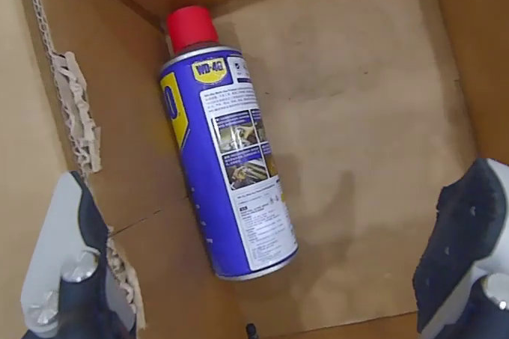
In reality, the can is 6 cm wide.
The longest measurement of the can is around 19 cm.
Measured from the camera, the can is 23 cm away.
